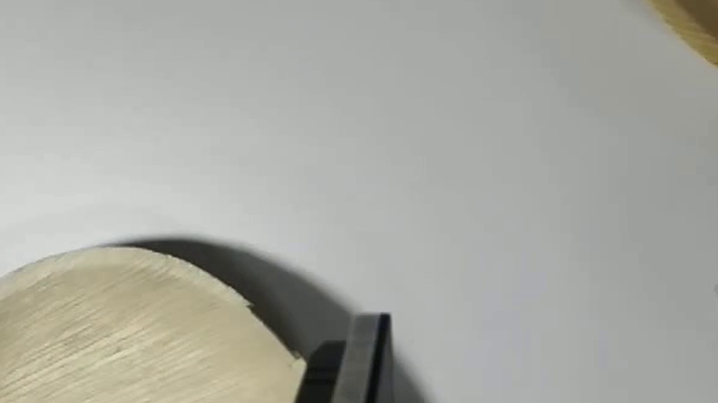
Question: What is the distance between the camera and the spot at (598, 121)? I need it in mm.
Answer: 312 mm.

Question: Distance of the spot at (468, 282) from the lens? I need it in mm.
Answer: 329 mm.

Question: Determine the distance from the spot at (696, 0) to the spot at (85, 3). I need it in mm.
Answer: 254 mm.

